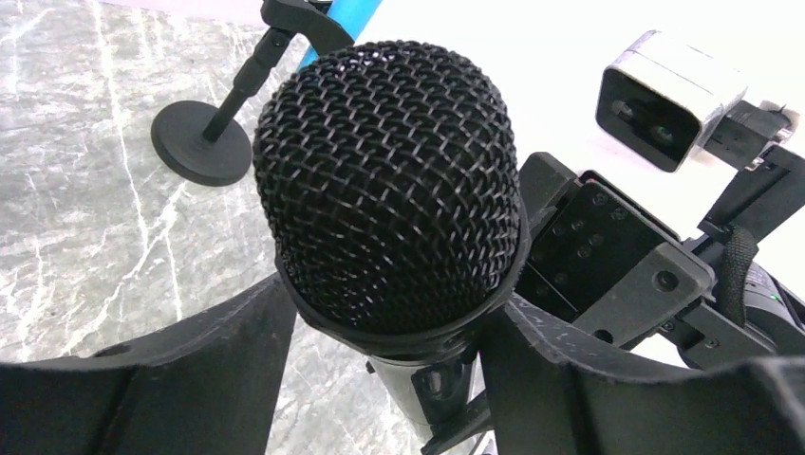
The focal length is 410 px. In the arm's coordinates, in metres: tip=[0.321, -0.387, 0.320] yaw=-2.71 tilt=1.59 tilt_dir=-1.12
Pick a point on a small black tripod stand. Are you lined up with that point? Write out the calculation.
Small black tripod stand: pixel (199, 139)
Going straight down, the gripper lands at: (138, 434)
Gap right in the image ~ -0.060 m (measured parallel to the ground, though from here the point appears right of the landing spot)
Gap up in the image ~ 0.292 m
Image right, in the arm's axes = (cos(yaw), sin(yaw)) = (cos(-2.71), sin(-2.71)) = (-0.908, -0.418)
Image up, in the arm's axes = (-sin(yaw), cos(yaw)) = (0.418, -0.908)
Move = gap right * image right + gap up * image up = -0.060 * (-0.908, -0.418) + 0.292 * (0.418, -0.908) = (0.177, -0.240) m
Goal = tip + move = (0.321, -0.387) + (0.177, -0.240) = (0.498, -0.627) m
Distance to move = sqrt(0.177**2 + (-0.240)**2) = 0.298 m
Lined up (within 0.02 m)? 0.298 >= 0.02, so no
